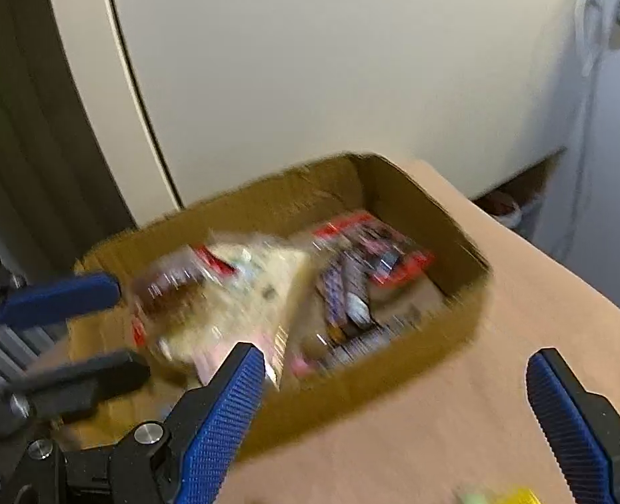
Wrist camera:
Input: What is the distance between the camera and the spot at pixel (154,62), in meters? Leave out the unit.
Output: 0.259
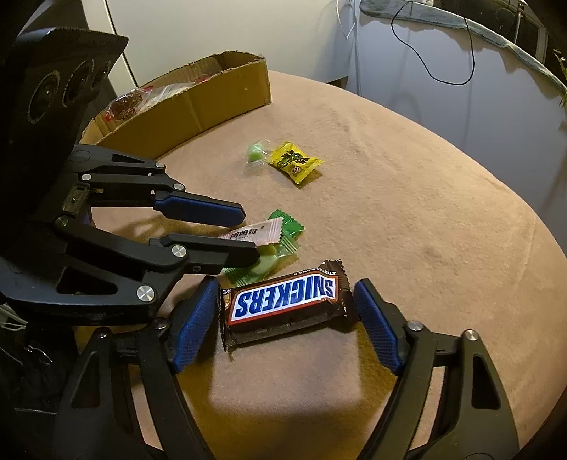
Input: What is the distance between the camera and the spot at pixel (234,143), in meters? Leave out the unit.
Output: 0.210
